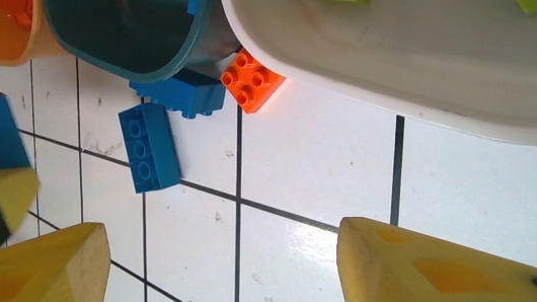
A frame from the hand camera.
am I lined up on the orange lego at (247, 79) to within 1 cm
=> No.
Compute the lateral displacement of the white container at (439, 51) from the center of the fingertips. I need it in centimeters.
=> 10.2 cm right.
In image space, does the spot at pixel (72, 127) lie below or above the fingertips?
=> Above.
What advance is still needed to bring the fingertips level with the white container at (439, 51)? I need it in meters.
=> Around 0.104 m.
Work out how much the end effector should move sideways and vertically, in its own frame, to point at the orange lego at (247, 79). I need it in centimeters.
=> 1.9 cm right / 2.9 cm down.
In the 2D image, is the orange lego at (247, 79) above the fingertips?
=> Yes.
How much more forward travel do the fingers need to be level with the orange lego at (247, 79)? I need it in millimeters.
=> Around 154 mm.
